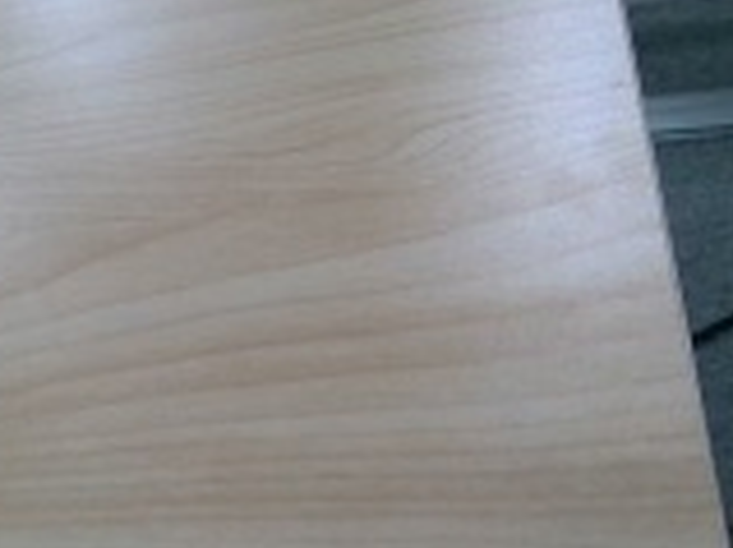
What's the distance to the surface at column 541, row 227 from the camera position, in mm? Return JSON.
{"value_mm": 205}
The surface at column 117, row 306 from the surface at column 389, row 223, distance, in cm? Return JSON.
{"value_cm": 5.9}
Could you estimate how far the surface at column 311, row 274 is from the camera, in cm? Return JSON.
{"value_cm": 20.5}
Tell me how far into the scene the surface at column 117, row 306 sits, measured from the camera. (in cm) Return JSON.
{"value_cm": 20.7}
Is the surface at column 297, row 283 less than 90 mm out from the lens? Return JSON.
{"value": false}
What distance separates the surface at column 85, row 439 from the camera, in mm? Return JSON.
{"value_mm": 179}
